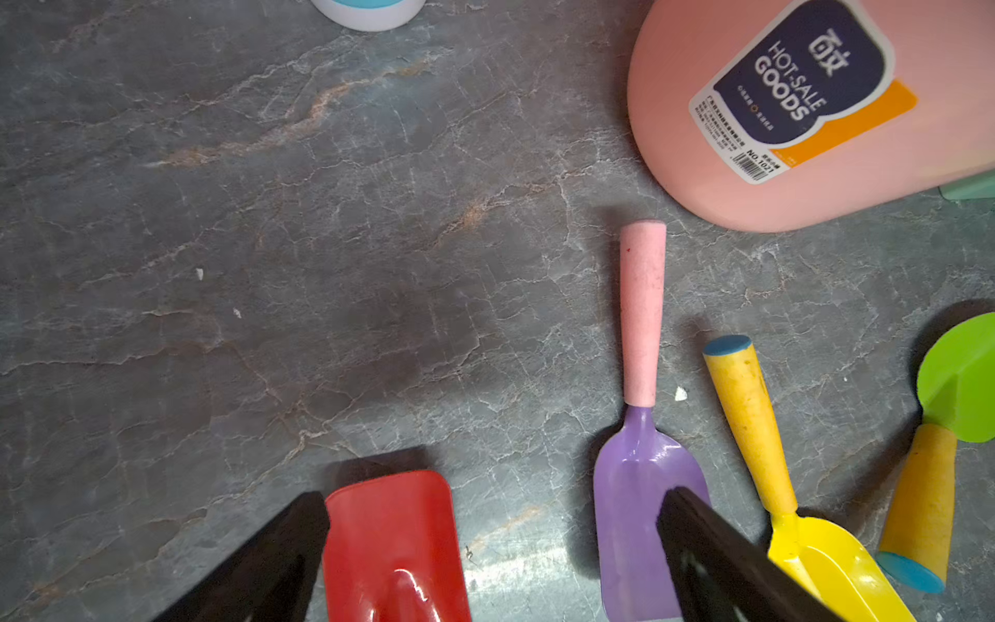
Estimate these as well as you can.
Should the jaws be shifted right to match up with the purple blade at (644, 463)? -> yes
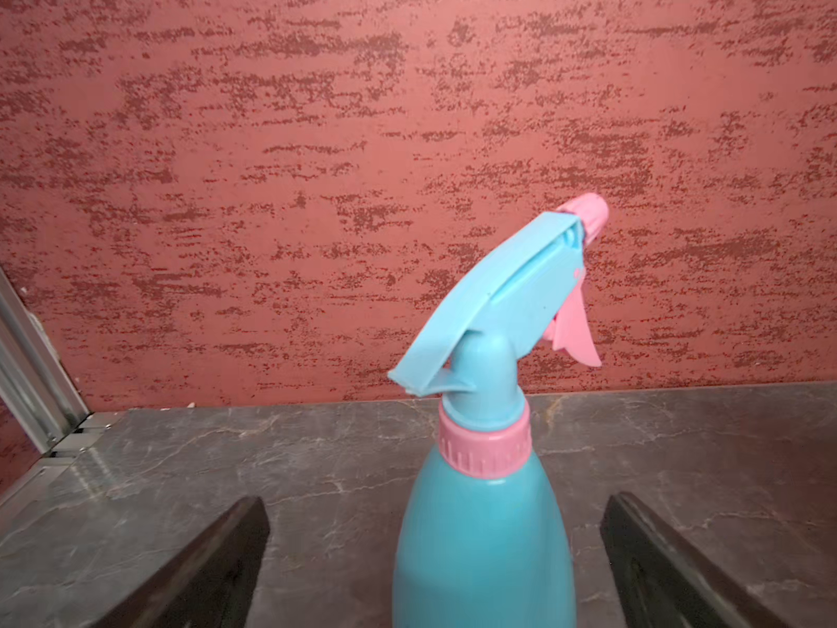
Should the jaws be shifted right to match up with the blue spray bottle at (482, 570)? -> yes
